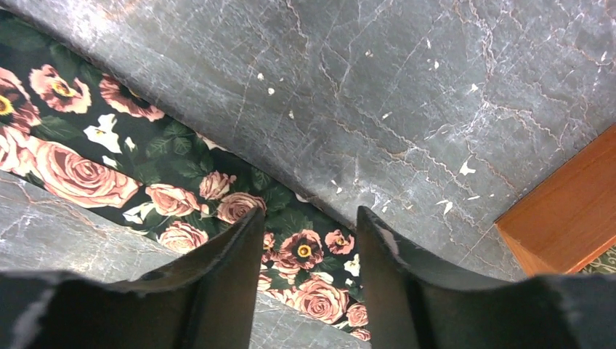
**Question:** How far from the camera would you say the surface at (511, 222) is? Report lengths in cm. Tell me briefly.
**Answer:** The camera sees the surface at (511, 222) at a depth of 19.4 centimetres.

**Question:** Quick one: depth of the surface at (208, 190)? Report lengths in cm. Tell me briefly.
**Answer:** The surface at (208, 190) lies at roughly 13.8 centimetres from the camera.

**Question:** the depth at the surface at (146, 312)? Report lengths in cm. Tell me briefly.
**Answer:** From where the picture was taken, the surface at (146, 312) is about 4.6 centimetres away.

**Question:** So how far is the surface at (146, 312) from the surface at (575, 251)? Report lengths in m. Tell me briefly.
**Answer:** A string stretched from the surface at (146, 312) to the surface at (575, 251) would measure 0.200 metres.

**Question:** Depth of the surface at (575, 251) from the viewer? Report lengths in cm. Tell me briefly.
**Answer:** The surface at (575, 251) has a depth from the camera of 16.2 centimetres.

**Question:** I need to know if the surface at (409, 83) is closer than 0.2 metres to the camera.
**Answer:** yes

